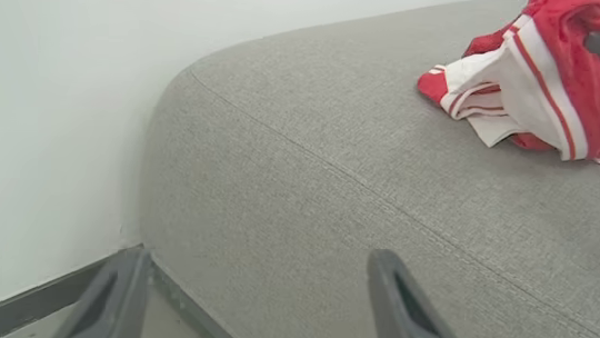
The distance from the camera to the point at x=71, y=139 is 56.7 cm.
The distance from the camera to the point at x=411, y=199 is 40.7 cm.
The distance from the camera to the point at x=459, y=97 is 45.7 cm.
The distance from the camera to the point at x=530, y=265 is 36.6 cm.
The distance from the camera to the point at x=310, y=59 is 55.0 cm.
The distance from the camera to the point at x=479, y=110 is 45.6 cm.
